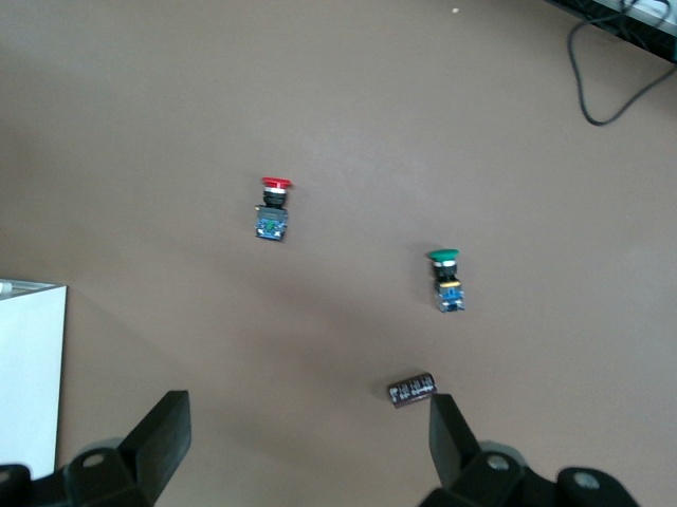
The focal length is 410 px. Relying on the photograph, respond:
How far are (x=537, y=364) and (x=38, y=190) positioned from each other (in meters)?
0.723

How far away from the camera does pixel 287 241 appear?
55.2cm

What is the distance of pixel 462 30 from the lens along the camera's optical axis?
52.2cm

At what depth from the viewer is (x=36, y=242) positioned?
557 millimetres

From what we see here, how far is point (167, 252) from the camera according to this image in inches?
21.87

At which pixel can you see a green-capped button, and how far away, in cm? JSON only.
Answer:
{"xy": [446, 277], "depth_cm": 52.6}

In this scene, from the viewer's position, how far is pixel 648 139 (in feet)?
1.737

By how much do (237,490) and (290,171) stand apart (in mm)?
458

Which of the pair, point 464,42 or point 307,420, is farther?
point 307,420

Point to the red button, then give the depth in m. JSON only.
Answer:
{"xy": [275, 206], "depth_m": 0.529}

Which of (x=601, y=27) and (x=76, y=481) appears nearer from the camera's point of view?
(x=76, y=481)

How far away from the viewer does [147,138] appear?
1.780ft

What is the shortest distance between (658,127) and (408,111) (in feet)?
1.068

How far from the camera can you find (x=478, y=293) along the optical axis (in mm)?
552

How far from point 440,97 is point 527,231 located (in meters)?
0.211

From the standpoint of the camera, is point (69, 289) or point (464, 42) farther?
point (69, 289)

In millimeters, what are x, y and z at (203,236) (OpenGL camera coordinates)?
(-186, 26, -553)

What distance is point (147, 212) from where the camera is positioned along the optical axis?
0.551 m

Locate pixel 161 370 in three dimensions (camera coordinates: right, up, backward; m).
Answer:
(-0.252, -0.161, -0.570)
